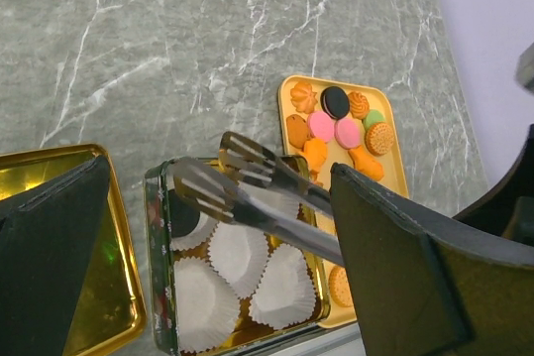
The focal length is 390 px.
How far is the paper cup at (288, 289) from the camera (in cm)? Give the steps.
Physical size ≈ 8.0 cm
Edges: (272, 327), (303, 257)
Apparent size = √((303 - 272)² + (327 - 257)²) = 77 px
Depth = focal length × physical size / apparent size = 390 × 8.0 / 77 = 40.5 cm
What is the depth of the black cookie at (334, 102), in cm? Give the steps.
Physical size ≈ 4.6 cm
Edges: (334, 86), (334, 118)
Apparent size = 118 - 86 = 32 px
Depth = focal length × physical size / apparent size = 390 × 4.6 / 32 = 56.1 cm
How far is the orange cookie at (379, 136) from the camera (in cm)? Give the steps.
Physical size ≈ 4.8 cm
Edges: (379, 122), (379, 155)
Apparent size = 155 - 122 = 33 px
Depth = focal length × physical size / apparent size = 390 × 4.8 / 33 = 56.7 cm
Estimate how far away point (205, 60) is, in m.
0.458
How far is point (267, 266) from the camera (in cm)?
41.6
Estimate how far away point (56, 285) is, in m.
0.108
